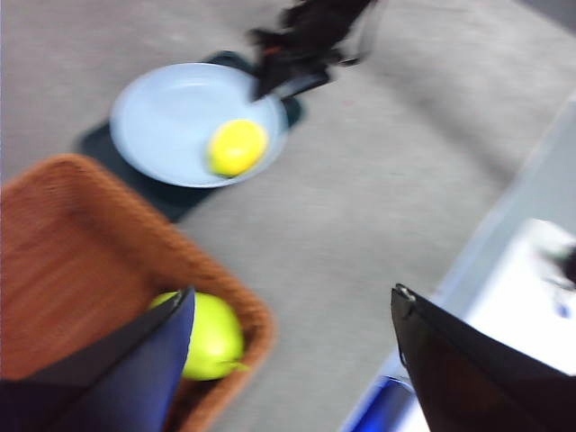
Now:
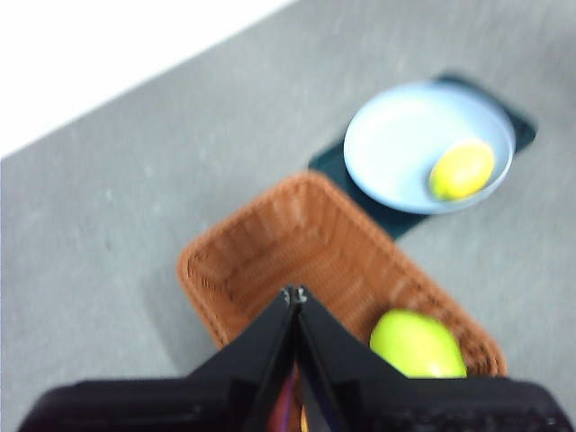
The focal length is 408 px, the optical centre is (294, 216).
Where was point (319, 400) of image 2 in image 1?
on the gripper
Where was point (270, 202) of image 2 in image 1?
[23, 187]
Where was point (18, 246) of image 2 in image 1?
out of view
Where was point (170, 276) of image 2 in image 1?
out of view
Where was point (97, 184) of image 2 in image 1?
out of view
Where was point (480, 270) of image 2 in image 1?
[262, 239]
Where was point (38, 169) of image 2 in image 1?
out of view
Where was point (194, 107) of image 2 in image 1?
out of view
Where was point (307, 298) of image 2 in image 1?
on the gripper
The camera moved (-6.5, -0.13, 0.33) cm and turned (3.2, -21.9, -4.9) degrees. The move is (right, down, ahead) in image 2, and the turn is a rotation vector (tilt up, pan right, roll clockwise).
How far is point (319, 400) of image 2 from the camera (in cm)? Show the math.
Same point in image 1: it moves with the camera, so can't triangulate
Estimated depth: about 8.8 cm
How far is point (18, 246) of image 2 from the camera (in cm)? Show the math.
Same point in image 1: out of view, so can't triangulate
Estimated depth: about 57.3 cm
